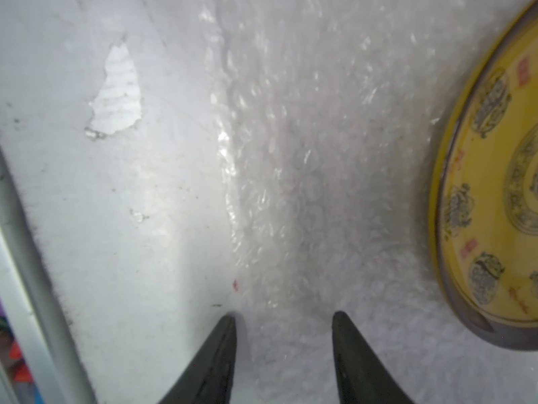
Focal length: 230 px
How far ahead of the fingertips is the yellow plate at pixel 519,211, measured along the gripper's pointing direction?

around 1.3 in

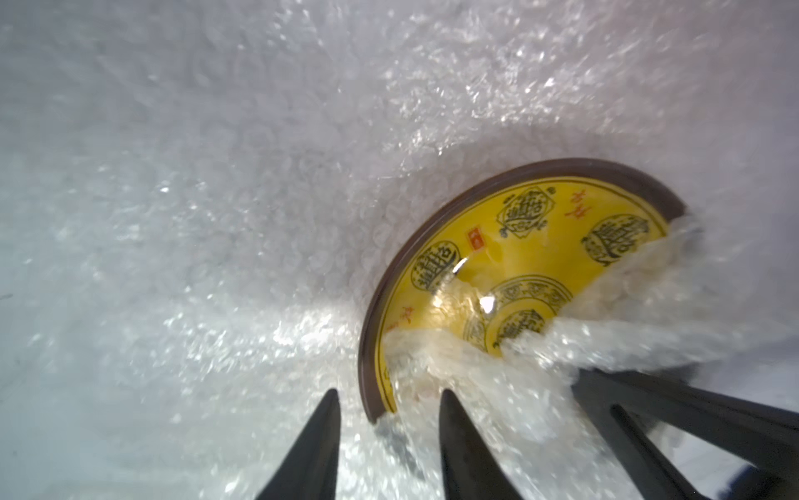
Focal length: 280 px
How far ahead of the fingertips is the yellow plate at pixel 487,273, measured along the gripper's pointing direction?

around 1.6 in

